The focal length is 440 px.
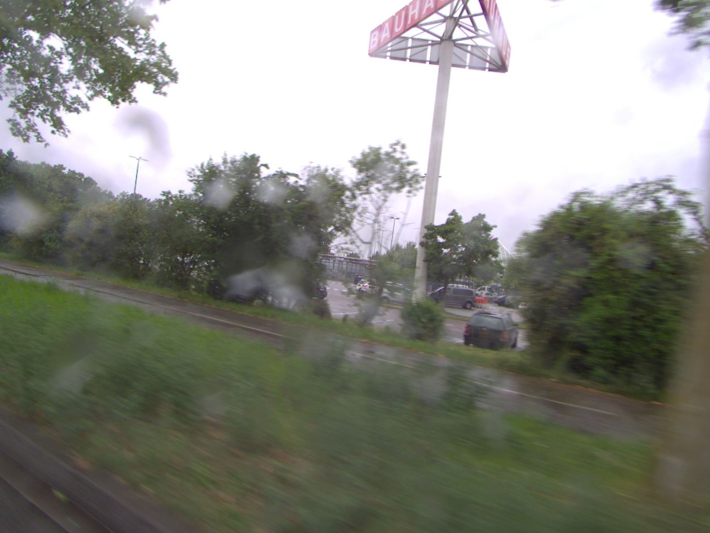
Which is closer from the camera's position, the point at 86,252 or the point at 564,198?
the point at 564,198

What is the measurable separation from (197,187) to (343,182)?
634 cm

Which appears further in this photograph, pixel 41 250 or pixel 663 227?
pixel 41 250

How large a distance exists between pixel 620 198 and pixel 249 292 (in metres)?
11.7

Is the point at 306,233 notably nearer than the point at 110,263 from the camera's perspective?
Yes

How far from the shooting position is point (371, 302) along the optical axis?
12520mm

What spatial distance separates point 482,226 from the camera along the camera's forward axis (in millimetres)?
30028

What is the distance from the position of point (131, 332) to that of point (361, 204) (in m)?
8.42

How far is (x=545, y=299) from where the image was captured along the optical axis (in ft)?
30.9

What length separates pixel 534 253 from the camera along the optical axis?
946cm

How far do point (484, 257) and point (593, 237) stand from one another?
20.6m

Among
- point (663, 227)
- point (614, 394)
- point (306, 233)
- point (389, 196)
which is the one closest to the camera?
point (614, 394)

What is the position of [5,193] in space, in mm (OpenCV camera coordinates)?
(-21976, -4396, 26993)

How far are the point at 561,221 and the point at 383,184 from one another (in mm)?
4778

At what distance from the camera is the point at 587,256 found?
28.8 ft

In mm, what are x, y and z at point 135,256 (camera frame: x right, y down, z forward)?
(-9669, -437, 18947)

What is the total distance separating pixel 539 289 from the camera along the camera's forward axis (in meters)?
9.40

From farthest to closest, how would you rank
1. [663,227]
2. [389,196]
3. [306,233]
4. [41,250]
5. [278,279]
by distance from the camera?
1. [41,250]
2. [278,279]
3. [306,233]
4. [389,196]
5. [663,227]

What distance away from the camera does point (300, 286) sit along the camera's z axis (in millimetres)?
15259

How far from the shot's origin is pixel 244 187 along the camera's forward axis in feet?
45.3

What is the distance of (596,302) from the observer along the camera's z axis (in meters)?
8.48

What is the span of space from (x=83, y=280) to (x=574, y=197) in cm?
1649

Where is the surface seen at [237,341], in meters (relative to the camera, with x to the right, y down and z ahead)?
(-1.87, 1.14, 6.87)
